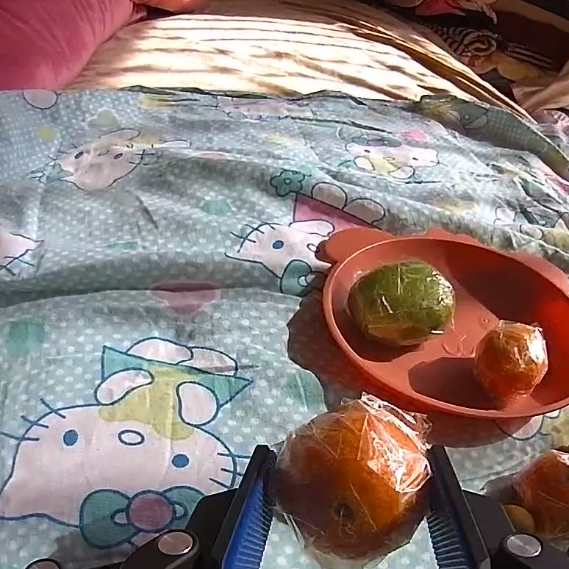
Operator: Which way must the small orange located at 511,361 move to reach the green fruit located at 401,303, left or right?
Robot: left
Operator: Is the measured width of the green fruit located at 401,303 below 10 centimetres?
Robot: yes
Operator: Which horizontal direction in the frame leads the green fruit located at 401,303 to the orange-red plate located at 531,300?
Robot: right
